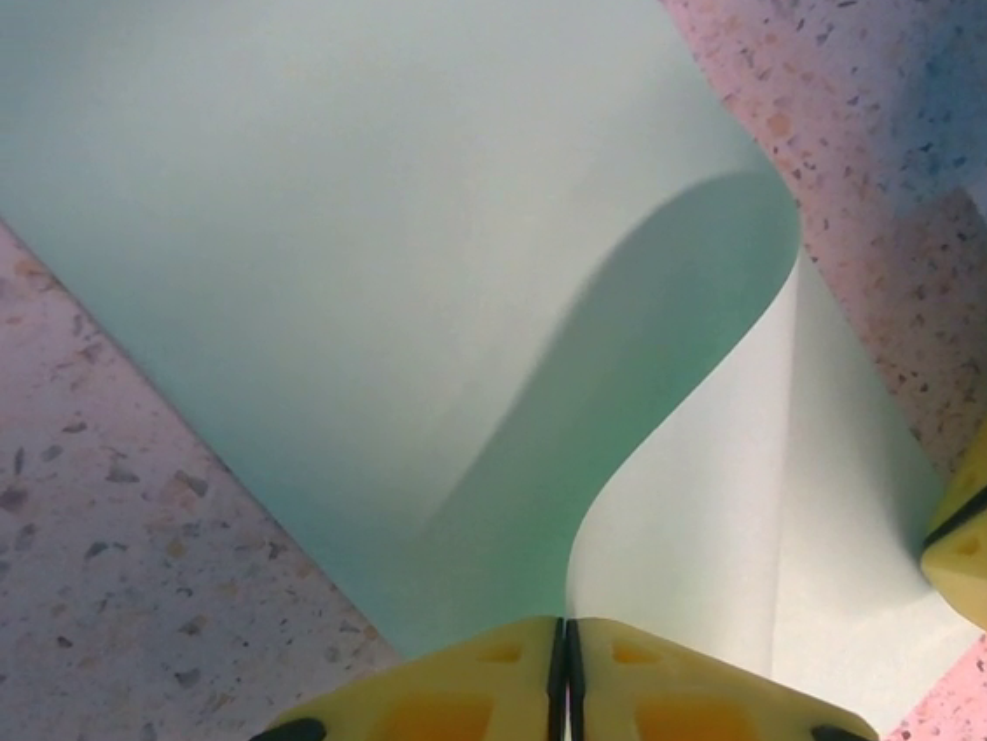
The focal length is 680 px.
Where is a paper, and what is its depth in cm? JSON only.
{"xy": [444, 247], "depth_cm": 10.1}
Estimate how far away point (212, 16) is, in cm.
9.0
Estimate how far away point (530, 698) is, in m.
0.066
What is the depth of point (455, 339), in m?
0.103
